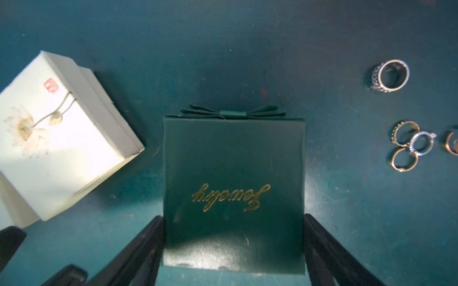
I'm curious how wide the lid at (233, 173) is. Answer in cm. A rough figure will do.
Roughly 8 centimeters.
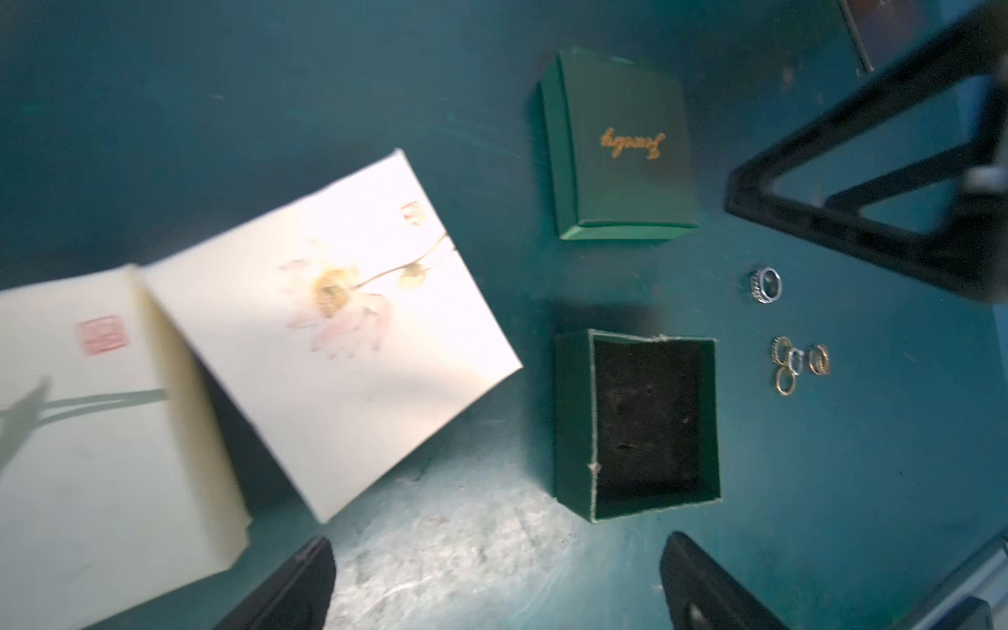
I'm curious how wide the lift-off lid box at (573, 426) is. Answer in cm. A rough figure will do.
Roughly 9 centimeters.
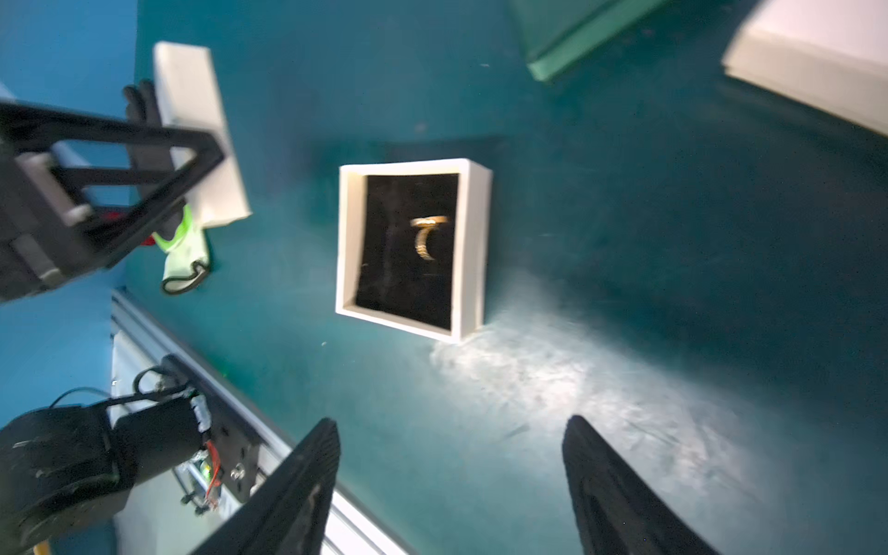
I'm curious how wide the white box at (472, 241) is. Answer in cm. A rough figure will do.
Roughly 9 centimeters.
